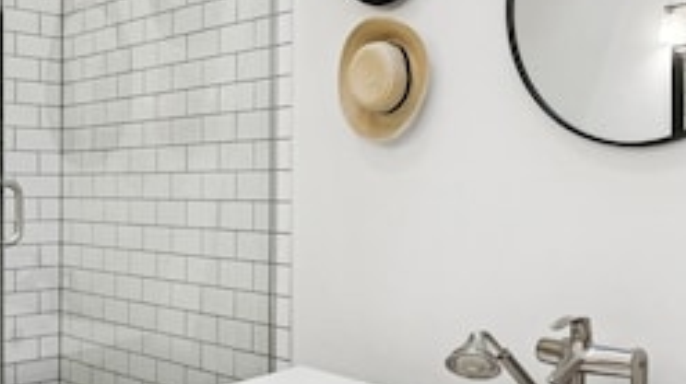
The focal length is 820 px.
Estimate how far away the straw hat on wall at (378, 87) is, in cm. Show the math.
Endpoints: (382, 15), (382, 143)
Real span ≈ 32.5 cm
Apparent span = 143 - 15 = 128 px
Depth = focal length · real span / apparent span = 820 · 32.5 / 128 = 208.2 cm
